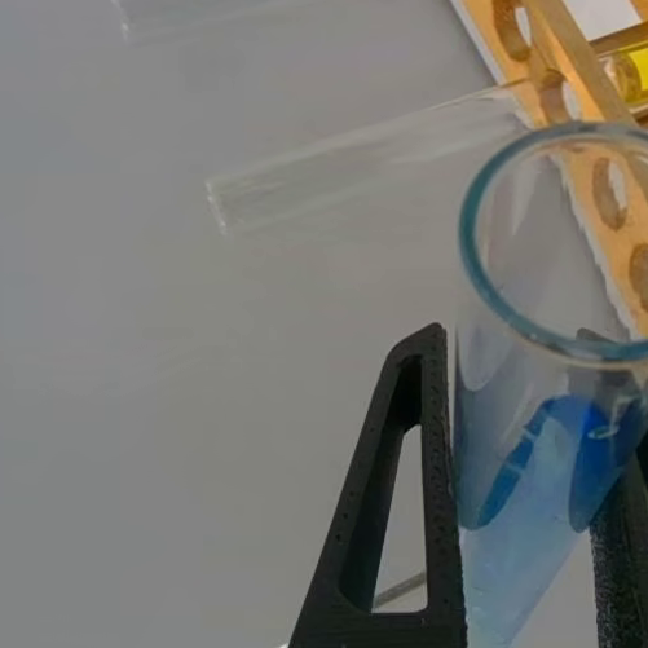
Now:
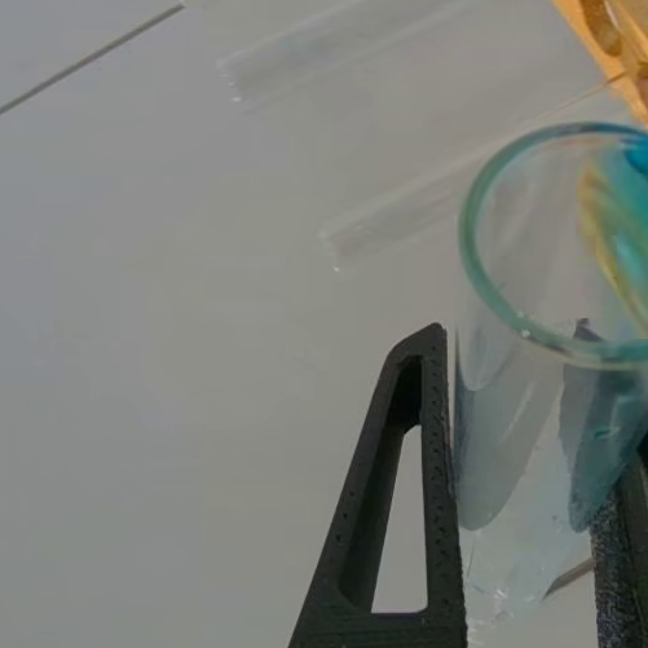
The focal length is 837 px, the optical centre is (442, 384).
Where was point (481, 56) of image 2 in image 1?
[358, 59]
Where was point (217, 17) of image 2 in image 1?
out of view
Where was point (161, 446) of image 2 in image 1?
out of view
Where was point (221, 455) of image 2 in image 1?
[29, 437]
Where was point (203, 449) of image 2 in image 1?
[8, 428]
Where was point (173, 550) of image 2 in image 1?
out of view
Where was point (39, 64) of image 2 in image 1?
out of view
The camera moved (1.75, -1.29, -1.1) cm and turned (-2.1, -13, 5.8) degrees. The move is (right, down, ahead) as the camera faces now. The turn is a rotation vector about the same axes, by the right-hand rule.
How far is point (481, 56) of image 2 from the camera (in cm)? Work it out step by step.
Match in image 1: (358, 59)
Lens distortion: small
Corrected for the turn = (358, 59) rotated by (2.1, 13, -5.8) degrees = (514, 24)
Shift in x = 514 - 481 = 33 px
Pixels from centre = 514 - 442 = 72 px
Depth = (focal length * move right - pixels from centre * move ahead) / shift = (837 * 1.75 - 72 * (-1.1)) / 33 = (1464.75 - (-79.2)) / 33 = 1543.95 / 33 = 46.8 cm
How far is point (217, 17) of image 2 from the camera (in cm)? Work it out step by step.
Match in image 1: out of view, so can't triangulate
Estimated depth: about 50.1 cm
